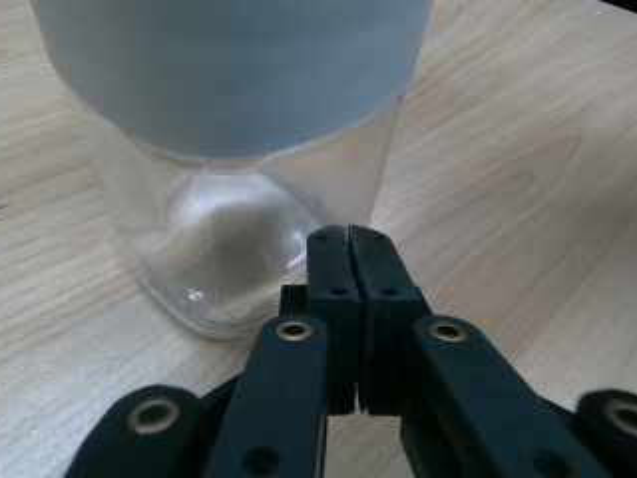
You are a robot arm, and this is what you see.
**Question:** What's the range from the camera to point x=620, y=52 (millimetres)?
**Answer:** 421

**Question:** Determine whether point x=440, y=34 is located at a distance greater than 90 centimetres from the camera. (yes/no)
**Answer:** No.

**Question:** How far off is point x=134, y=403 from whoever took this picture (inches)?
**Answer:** 2.3

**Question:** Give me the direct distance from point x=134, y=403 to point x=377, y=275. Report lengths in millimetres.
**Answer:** 52

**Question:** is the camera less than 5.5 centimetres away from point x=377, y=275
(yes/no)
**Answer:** No.

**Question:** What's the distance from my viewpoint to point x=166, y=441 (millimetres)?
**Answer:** 53

